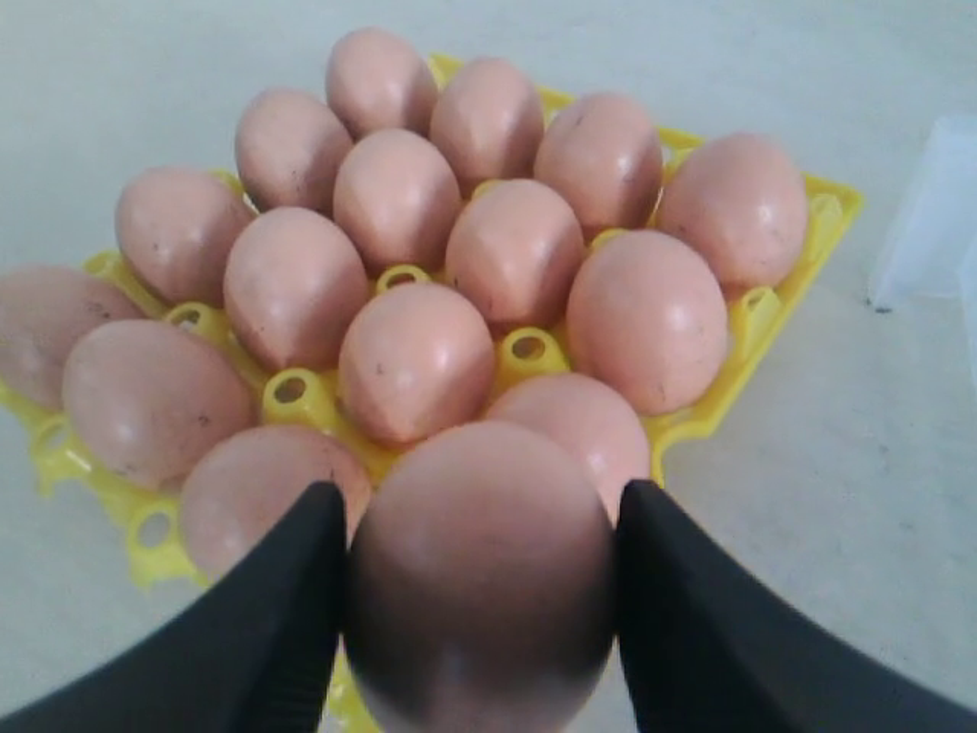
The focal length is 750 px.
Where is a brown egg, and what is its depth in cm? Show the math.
Location: (480, 599)
Edges: (347, 577), (612, 577)
Apparent span = 612 - 347 = 265 px
Physical span ~ 3.7 cm
Depth = focal length * physical span / apparent span = 750 * 3.7 / 265 = 10.5 cm
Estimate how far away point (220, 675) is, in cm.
7.0
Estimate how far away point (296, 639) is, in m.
0.092
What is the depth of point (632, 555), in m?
0.104
